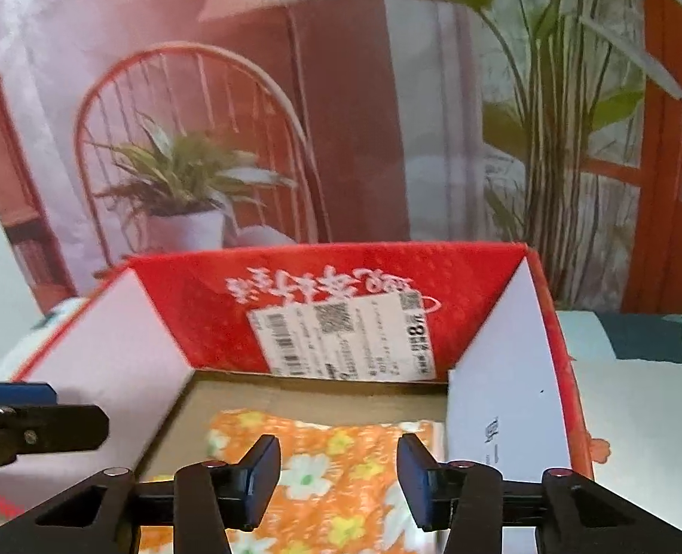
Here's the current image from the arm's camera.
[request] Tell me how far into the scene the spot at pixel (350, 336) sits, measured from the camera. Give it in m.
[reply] 0.320 meters.
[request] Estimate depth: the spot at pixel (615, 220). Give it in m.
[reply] 0.451 meters.
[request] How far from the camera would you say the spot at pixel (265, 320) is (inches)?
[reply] 13.1 inches.
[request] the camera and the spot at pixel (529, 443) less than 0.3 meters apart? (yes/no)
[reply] Yes.
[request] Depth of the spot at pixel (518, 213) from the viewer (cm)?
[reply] 49.9 centimeters.
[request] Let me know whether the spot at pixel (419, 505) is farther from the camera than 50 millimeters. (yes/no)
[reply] Yes.
